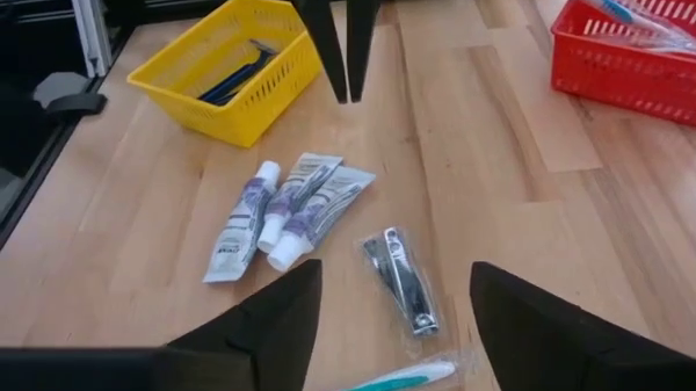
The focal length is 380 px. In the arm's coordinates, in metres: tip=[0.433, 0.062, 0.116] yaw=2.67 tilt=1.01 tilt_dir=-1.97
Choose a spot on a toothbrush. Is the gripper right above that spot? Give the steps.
Toothbrush: at (371, 389)
Going straight down, the gripper lands at: (410, 374)
Offset right in the image ≈ -0.021 m
Offset up in the image ≈ -0.006 m
Image right, in the arm's axes = (cos(yaw), sin(yaw)) = (cos(2.67), sin(2.67)) = (-0.891, 0.454)
Image up, in the arm's axes = (-sin(yaw), cos(yaw)) = (-0.454, -0.891)
Move = offset right · image right + offset up · image up = -0.021 · (-0.891, 0.454) + (-0.006) · (-0.454, -0.891) = (0.021, -0.004) m
Target = tip + move = (0.433, 0.062) + (0.021, -0.004) = (0.454, 0.058) m
Distance to move = √(0.021² + (-0.004)²) = 0.021 m
Lined up (within 0.02 m)? 0.021 ≥ 0.02, so no
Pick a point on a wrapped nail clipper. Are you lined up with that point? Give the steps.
Wrapped nail clipper: at (401, 283)
Going straight down, the gripper lands at: (410, 374)
Offset right in the image ≈ -0.002 m
Offset up in the image ≈ 0.055 m
Image right, in the arm's axes = (cos(yaw), sin(yaw)) = (cos(2.67), sin(2.67)) = (-0.891, 0.454)
Image up, in the arm's axes = (-sin(yaw), cos(yaw)) = (-0.454, -0.891)
Move = offset right · image right + offset up · image up = -0.002 · (-0.891, 0.454) + 0.055 · (-0.454, -0.891) = (-0.023, -0.050) m
Target = tip + move = (0.433, 0.062) + (-0.023, -0.050) = (0.410, 0.012) m
Distance to move = √((-0.023)² + (-0.050)²) = 0.055 m
Lined up (within 0.02 m)? 0.055 ≥ 0.02, so no
